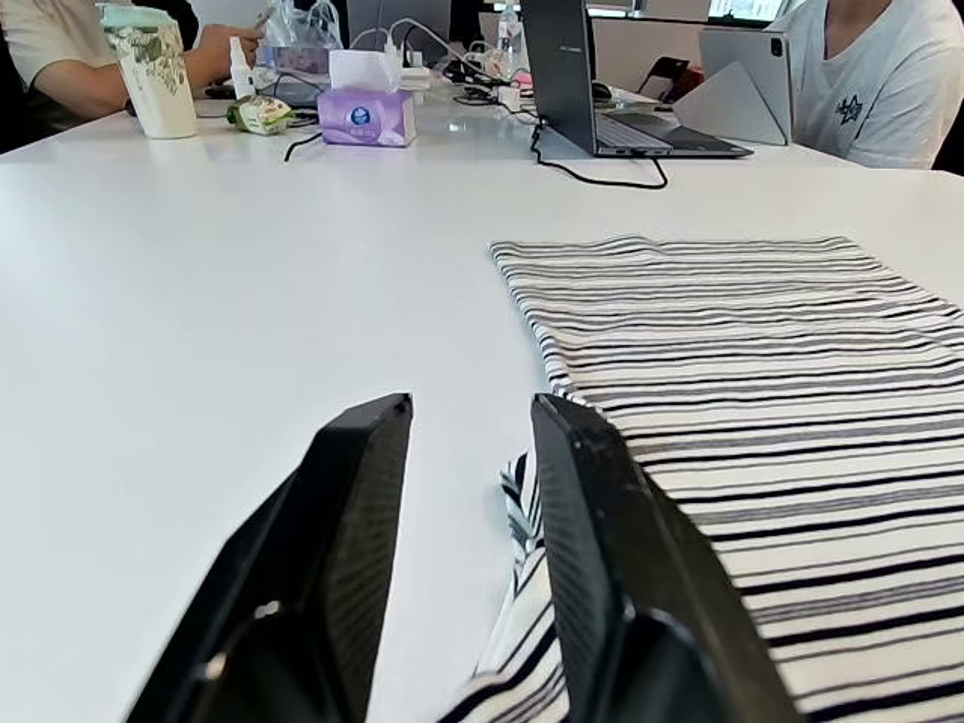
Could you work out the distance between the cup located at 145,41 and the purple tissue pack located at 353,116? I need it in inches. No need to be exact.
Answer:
About 10in.
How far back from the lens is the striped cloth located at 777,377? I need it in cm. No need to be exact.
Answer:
About 25cm.
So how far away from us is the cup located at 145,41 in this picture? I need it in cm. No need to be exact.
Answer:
About 55cm.
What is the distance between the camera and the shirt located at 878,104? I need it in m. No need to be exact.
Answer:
About 0.80m.
